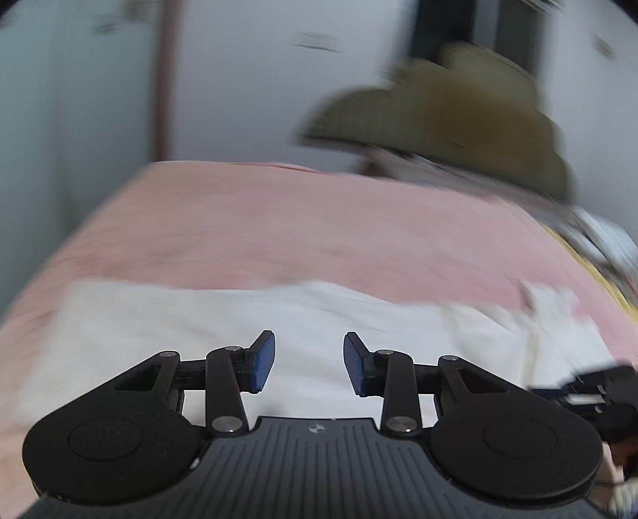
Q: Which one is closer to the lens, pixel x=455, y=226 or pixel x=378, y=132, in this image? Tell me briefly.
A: Out of pixel x=455, y=226 and pixel x=378, y=132, closest to the camera is pixel x=455, y=226.
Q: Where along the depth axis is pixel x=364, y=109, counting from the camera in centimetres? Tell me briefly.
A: The distance from the camera to pixel x=364, y=109 is 133.1 centimetres.
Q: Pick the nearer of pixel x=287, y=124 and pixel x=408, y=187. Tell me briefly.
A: Of pixel x=408, y=187 and pixel x=287, y=124, the one nearer the lens is pixel x=408, y=187.
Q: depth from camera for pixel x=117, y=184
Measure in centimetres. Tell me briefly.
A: Pixel x=117, y=184 has a depth from the camera of 100.3 centimetres.
